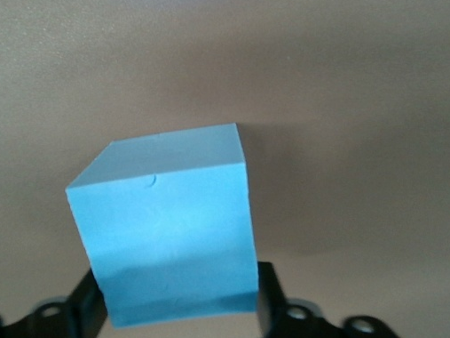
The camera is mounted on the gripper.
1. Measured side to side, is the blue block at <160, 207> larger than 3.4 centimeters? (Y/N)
Y
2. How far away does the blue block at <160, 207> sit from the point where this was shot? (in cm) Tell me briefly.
Along the camera's viewing axis, the blue block at <160, 207> is 11.9 centimeters out.
